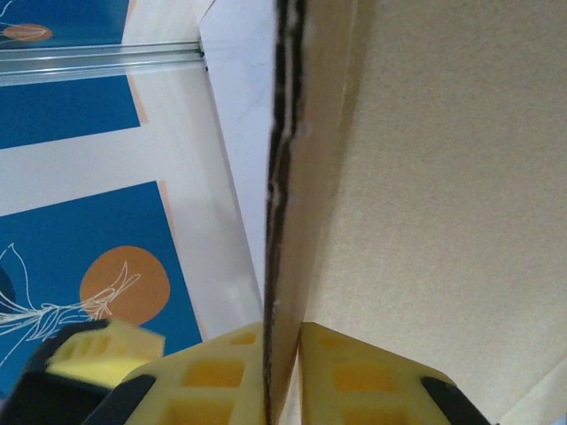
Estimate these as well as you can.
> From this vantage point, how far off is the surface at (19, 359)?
Roughly 59.5 centimeters.
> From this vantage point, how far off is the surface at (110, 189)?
Roughly 65.3 centimeters.
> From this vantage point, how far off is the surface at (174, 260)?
Roughly 71.2 centimeters.
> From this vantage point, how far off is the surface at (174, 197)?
Roughly 70.7 centimeters.
